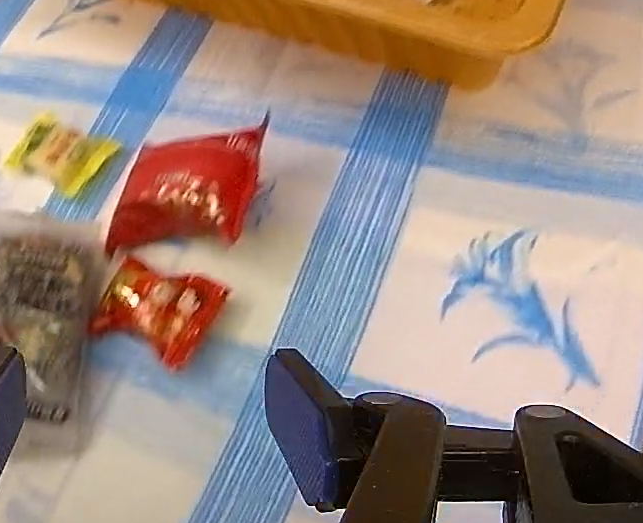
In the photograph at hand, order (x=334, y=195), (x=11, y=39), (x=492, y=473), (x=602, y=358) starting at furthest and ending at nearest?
1. (x=11, y=39)
2. (x=334, y=195)
3. (x=602, y=358)
4. (x=492, y=473)

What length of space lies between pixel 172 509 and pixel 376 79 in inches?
7.23

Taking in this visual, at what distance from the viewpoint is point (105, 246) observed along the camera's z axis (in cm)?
27.2

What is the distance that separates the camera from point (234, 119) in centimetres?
30.5

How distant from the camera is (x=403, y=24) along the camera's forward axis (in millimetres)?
230

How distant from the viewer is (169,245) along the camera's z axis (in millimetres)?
278

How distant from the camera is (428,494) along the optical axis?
79mm

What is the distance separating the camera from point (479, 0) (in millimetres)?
310

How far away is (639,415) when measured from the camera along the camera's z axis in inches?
8.54

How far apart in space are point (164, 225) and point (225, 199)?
29mm

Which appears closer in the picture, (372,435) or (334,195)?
(372,435)

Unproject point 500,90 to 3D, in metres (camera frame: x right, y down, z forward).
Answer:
(0.073, -0.065, 0.289)

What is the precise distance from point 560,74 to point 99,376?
0.212 metres

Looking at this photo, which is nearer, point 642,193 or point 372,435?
point 372,435

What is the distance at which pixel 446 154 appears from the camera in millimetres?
279

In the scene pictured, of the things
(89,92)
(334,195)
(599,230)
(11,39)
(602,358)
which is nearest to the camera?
(602,358)

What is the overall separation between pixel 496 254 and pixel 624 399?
6.7 centimetres

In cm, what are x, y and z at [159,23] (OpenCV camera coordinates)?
(-7.6, -11.5, 34.4)

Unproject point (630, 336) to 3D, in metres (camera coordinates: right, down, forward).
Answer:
(0.102, 0.026, 0.230)

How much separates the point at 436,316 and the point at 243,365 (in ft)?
0.217

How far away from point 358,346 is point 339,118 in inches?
3.83

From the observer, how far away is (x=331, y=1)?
239mm

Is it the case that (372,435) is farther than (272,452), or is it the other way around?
(272,452)
